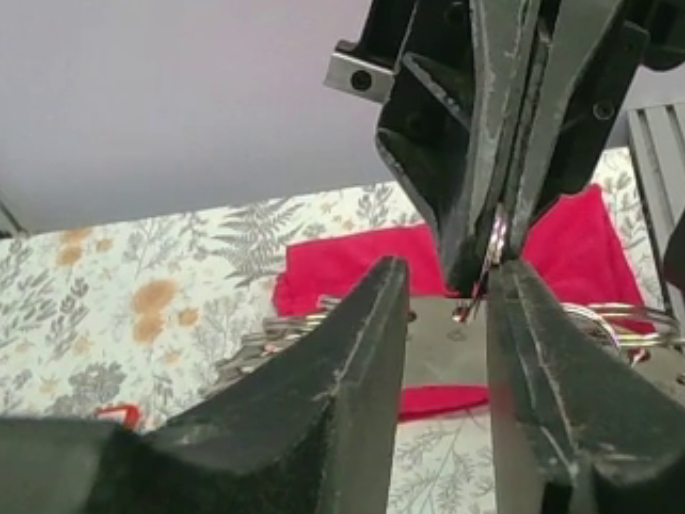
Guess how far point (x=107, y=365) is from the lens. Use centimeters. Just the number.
80.4
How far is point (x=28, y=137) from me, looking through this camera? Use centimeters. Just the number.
94.6
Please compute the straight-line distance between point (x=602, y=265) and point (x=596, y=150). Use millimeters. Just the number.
497
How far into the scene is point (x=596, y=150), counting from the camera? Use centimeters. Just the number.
21.6
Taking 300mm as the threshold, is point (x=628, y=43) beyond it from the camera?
no
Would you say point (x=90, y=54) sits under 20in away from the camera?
no
